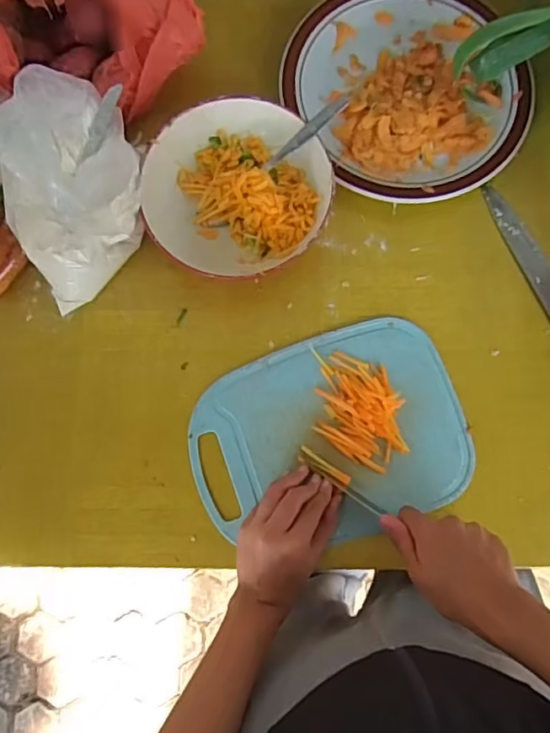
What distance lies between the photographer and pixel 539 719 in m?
0.343

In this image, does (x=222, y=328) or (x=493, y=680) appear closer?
(x=493, y=680)

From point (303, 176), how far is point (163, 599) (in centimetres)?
103.9

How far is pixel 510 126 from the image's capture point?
1.836 feet

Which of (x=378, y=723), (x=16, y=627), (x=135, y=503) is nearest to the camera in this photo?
(x=378, y=723)

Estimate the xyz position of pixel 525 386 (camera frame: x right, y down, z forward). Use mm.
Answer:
(236, 19, 533)

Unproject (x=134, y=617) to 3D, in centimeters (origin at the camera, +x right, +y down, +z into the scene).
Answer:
(-31.7, 56.5, 126.8)

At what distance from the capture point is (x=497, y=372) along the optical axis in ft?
1.756

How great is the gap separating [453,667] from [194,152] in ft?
1.591

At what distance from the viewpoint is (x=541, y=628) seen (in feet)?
1.270

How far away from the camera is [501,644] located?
39.2 cm

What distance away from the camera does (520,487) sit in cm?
51.9

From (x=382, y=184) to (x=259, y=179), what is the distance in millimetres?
121

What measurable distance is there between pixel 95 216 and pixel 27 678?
116.7cm

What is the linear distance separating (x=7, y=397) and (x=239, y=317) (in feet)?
0.758

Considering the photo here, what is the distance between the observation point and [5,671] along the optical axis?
1241 mm

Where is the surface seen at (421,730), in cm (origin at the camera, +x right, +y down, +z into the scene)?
(8.4, 20.9, 32.2)

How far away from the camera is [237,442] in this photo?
20.53 inches

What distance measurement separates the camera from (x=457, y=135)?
0.561 meters

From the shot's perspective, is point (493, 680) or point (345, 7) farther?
point (345, 7)

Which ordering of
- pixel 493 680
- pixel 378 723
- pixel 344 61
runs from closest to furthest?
1. pixel 378 723
2. pixel 493 680
3. pixel 344 61

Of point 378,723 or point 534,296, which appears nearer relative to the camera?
point 378,723

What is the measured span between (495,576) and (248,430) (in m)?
0.236
